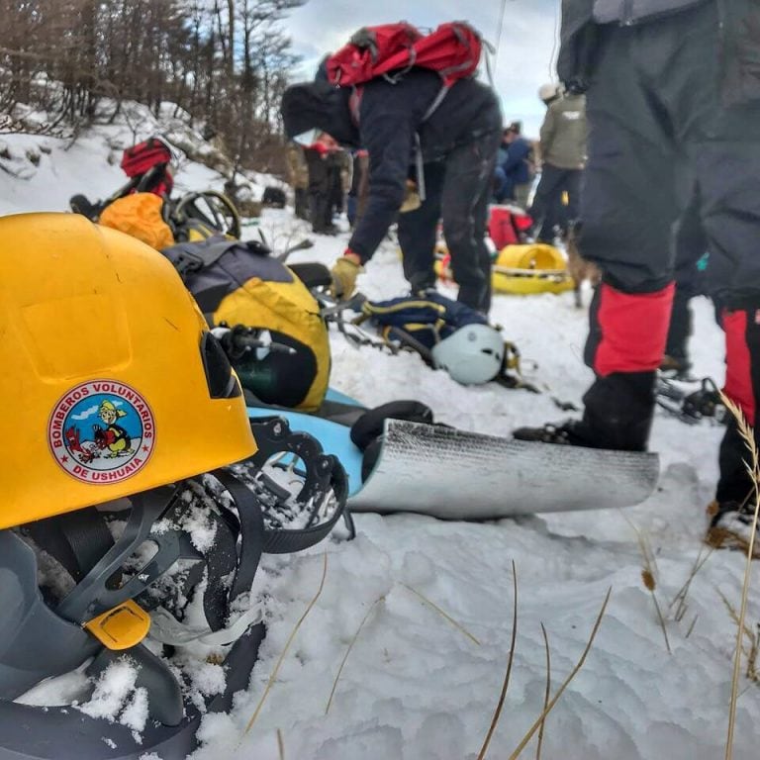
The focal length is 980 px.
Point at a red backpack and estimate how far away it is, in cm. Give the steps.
Position in the image: (401, 58)
Edges: (328, 72), (482, 48)
Span in the image = sqrt((482 - 328)^2 + (72 - 48)^2) = 156 px
Actual span: about 49.3 cm
Depth = focal length * actual span / span in the image = 980 * 49.3 / 156 = 309.7 cm
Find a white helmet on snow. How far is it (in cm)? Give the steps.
Position in the image: (471, 354)
Edges: (432, 359), (504, 348)
Span in the image = sqrt((504 - 432)^2 + (359 - 348)^2) = 73 px
Actual span: about 24.0 cm
Depth = focal length * actual span / span in the image = 980 * 24.0 / 73 = 322.2 cm
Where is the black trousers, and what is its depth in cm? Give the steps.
Position in the image: (459, 221)
Edges: (457, 298), (467, 143)
Span in the image = sqrt((467 - 457)^2 + (298 - 143)^2) = 155 px
Actual span: about 58.1 cm
Depth = focal length * actual span / span in the image = 980 * 58.1 / 155 = 367.3 cm
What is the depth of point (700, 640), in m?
1.80
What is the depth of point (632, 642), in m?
1.78
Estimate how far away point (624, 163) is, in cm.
226.9
